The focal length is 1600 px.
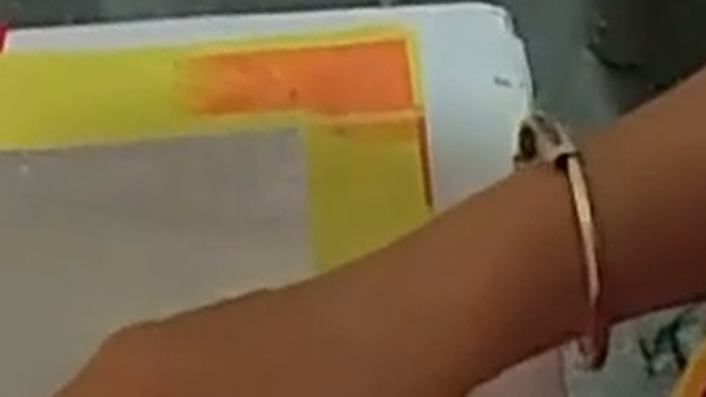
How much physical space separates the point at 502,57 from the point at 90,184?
0.13 m

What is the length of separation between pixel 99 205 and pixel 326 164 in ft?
0.22

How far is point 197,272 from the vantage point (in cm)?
45.3

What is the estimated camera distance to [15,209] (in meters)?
0.46

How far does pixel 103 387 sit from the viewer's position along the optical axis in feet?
1.12

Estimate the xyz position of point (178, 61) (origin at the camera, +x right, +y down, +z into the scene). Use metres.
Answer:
(-0.052, -0.041, 0.480)

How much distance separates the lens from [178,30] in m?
0.49

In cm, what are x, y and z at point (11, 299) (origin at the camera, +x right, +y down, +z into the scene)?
(-9.6, 2.9, 44.6)

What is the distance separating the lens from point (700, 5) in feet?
3.68

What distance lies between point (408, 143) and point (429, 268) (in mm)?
123

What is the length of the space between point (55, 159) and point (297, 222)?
7.3 cm

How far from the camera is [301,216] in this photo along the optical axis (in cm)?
46.2

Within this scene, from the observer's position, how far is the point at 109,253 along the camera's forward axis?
45.4cm

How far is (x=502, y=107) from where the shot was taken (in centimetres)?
48.0

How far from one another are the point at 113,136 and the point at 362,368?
158 millimetres

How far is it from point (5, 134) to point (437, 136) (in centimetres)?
12.8

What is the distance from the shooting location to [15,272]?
44.9 cm

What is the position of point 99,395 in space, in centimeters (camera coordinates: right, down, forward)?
(-5.5, 4.2, 34.1)
